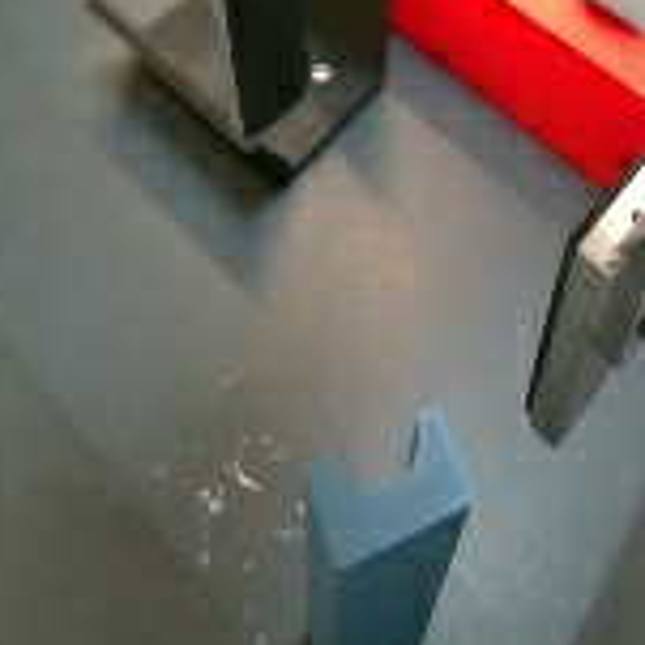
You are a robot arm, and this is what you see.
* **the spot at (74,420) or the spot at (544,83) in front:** The spot at (74,420).
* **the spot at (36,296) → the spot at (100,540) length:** 11.5 cm.
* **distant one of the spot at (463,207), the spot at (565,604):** The spot at (463,207).
